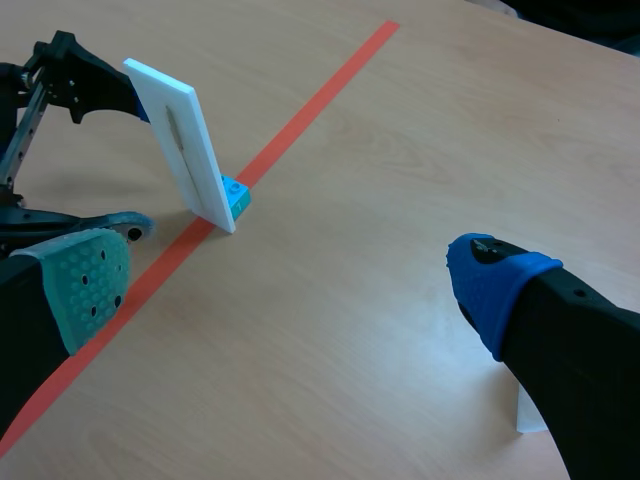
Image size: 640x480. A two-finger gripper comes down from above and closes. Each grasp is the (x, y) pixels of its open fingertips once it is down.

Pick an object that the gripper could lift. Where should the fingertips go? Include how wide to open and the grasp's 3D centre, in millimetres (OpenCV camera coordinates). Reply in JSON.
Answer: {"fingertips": [[124, 102], [225, 133]], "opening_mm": 74, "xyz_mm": [-95, -75, 242]}

